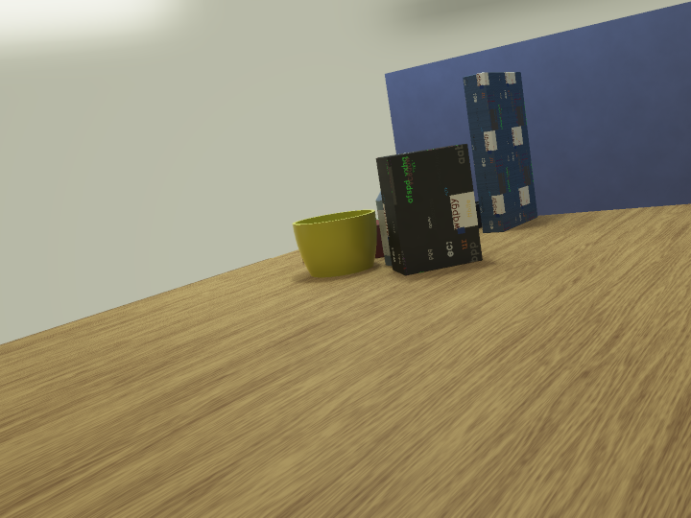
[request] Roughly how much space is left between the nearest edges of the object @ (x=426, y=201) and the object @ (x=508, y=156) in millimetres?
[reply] 188 mm
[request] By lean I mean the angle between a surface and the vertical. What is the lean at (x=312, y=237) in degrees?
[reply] 5 deg
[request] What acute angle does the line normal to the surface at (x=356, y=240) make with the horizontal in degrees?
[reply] 8 deg
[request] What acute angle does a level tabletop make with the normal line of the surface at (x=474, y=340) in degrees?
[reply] 90 deg
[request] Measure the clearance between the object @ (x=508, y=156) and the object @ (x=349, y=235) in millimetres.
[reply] 216 mm
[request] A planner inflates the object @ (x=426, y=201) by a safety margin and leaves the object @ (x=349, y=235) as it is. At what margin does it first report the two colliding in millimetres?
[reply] 36 mm
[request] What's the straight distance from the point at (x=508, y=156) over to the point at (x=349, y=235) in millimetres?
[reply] 357 mm
